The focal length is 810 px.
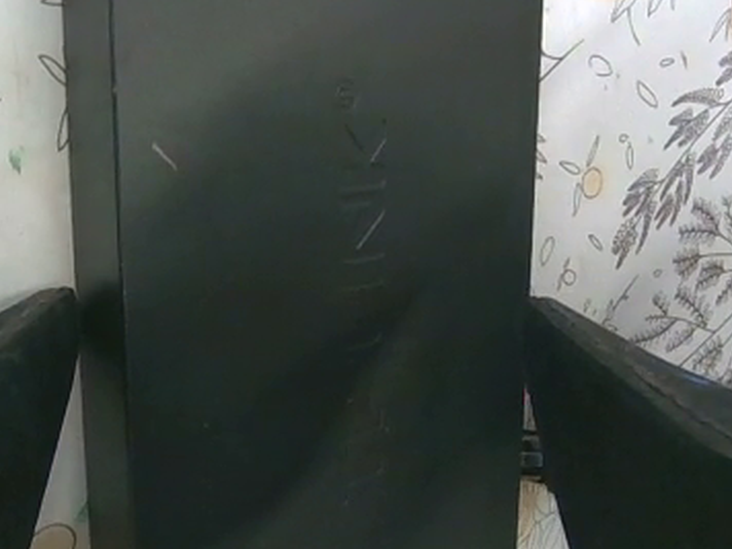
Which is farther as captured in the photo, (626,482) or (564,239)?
(564,239)

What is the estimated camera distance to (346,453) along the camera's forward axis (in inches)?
6.49

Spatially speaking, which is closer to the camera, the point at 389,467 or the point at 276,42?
the point at 276,42

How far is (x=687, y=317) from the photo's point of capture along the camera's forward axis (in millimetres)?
286

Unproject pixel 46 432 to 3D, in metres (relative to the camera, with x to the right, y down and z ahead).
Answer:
(-0.053, 0.026, 0.132)

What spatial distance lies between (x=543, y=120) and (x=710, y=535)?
0.502ft

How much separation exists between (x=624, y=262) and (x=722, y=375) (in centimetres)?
8.2

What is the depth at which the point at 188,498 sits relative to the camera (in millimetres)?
145

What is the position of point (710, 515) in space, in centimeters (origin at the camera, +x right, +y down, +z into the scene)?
(3.4, 2.4, 8.5)

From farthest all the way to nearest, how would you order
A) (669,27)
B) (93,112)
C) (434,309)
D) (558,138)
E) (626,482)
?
(669,27) → (558,138) → (434,309) → (93,112) → (626,482)

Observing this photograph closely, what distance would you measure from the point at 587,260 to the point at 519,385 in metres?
0.07

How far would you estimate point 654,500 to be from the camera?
0.10 m

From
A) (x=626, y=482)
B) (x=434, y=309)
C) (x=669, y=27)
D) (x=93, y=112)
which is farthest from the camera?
(x=669, y=27)

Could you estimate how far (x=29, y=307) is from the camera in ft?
0.43

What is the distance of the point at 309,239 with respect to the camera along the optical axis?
0.487ft

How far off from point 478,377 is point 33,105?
109mm

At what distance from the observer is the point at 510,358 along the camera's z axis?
190mm

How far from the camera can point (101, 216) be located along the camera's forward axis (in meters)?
0.13

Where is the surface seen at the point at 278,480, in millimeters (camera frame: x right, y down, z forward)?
(-17, 39, 156)

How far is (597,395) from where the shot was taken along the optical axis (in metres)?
0.12

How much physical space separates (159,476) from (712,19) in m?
0.22

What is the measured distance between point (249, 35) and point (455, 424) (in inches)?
3.80
